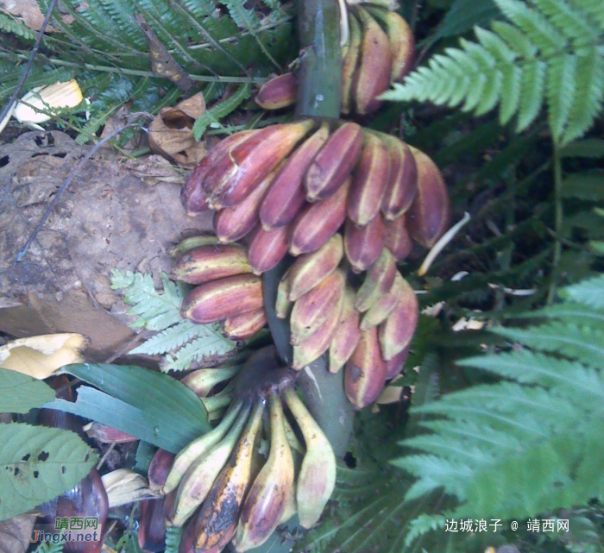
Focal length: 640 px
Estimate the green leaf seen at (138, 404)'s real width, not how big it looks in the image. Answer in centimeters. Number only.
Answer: 6.9
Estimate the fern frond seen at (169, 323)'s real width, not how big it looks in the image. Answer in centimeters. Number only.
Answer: 8.5
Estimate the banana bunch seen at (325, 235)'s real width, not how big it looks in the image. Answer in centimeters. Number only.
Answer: 25.4
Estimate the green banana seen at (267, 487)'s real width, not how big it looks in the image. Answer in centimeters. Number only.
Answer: 3.8
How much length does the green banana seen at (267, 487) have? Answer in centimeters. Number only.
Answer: 14.2
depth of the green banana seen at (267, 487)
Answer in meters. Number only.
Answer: 0.587
